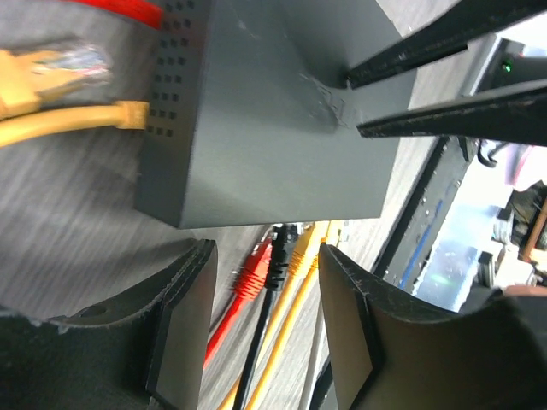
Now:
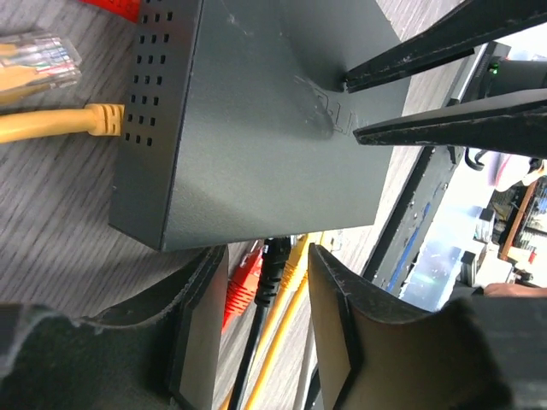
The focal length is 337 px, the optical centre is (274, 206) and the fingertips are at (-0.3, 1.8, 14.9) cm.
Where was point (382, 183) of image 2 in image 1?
[387, 176]
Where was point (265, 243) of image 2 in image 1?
[274, 231]
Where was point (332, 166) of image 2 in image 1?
[337, 158]
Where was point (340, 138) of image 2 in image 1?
[344, 133]
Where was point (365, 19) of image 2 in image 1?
[366, 19]
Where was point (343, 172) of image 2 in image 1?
[347, 165]
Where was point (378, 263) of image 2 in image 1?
[389, 259]
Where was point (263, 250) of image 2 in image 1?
[272, 238]
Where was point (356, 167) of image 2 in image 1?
[361, 160]
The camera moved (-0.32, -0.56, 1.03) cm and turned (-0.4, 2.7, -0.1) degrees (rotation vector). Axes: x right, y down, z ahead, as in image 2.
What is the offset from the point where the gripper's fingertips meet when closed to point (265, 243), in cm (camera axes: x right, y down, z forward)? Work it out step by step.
Match in image 1: (274, 231)
Lens distortion: small
Without the rotation = (274, 231) rotated by (0.4, -2.7, 0.1) degrees = (258, 229)
Shift in y = 229 − 243 = -14 px
Pixels from centre = 229 − 206 = 23 px
Depth = (focal length × move down − pixels from centre × move ahead) ÷ shift = (337 × (-0.56) − 23 × 1.03) ÷ (-14) = (-188.72 − 23.69) ÷ (-14) = -212.41 ÷ (-14) = 15.2 cm
Right of the camera = (x − centre x) × depth ÷ focal length = (265 − 274) × 15.2 ÷ 337 = -0.4 cm
Down from the camera = (y − centre y) × depth ÷ focal length = (243 − 206) × 15.2 ÷ 337 = 1.7 cm
Offset = (right, down, depth) − fingertips = (-0.4, 1.7, 15.2) − (-0.3, 1.8, 14.9) = (-0.1, -0.1, 0.3) cm
If I closed now, would that point be between the fingertips? yes
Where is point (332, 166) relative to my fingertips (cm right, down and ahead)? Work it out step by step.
Match in image 1: (337, 158)
Lens distortion: small
Without the rotation = (337, 158) rotated by (0.4, -2.7, 0.1) degrees = (321, 156)
Shift in x = 321 − 332 = -11 px
Pixels from centre = 321 − 274 = 47 px
Depth = (focal length × move right − pixels from centre × move ahead) ÷ shift = (337 × (-0.32) − 47 × 1.03) ÷ (-11) = (-107.84 − 48.41) ÷ (-11) = -156.25 ÷ (-11) = 14.2 cm
Right of the camera = (x − centre x) × depth ÷ focal length = (332 − 274) × 14.2 ÷ 337 = 2.4 cm
Down from the camera = (y − centre y) × depth ÷ focal length = (166 − 206) × 14.2 ÷ 337 = -1.7 cm
Offset = (right, down, depth) − fingertips = (2.4, -1.7, 14.2) − (-0.3, 1.8, 14.9) = (2.7, -3.5, -0.7) cm
If I closed now, would that point be between the fingertips? no
